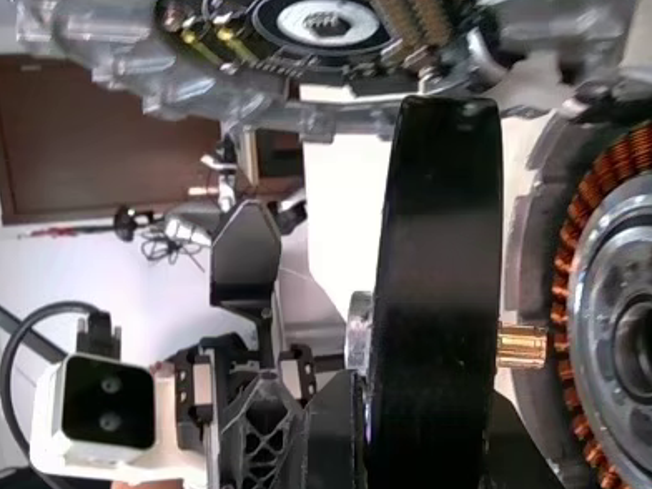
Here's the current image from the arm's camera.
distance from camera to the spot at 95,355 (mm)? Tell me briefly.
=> Looking through the camera, the spot at 95,355 is about 275 millimetres away.
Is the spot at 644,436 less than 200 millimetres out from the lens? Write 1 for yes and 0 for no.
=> 1
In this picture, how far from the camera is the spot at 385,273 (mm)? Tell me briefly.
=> The range from the camera to the spot at 385,273 is 71 millimetres.
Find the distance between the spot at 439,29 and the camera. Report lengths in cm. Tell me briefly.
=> Relative to the camera, the spot at 439,29 sits at a depth of 9.9 centimetres.
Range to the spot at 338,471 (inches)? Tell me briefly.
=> Measured from the camera, the spot at 338,471 is 2.7 inches away.
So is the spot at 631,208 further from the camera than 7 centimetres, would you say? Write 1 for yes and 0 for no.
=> 1
